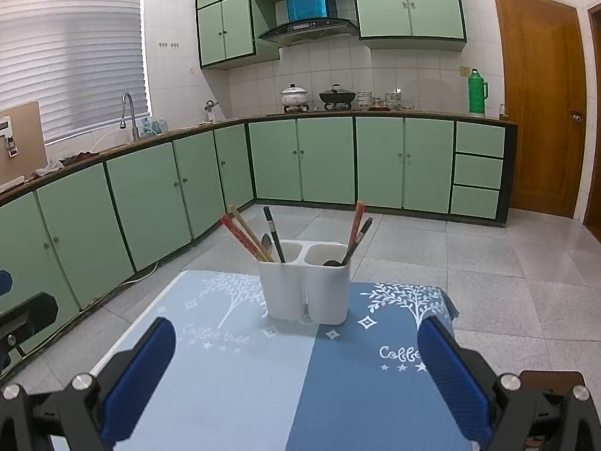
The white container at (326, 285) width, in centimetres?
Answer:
I'd put it at 7.0 cm.
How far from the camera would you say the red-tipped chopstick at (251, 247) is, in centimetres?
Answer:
Approximately 45.2 cm.
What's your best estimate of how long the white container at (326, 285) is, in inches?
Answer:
It measures roughly 5.4 in.
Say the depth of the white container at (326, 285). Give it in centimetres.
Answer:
Close to 45.3 cm.
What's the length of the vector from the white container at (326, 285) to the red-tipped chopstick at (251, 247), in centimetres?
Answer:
The distance is about 12.9 cm.
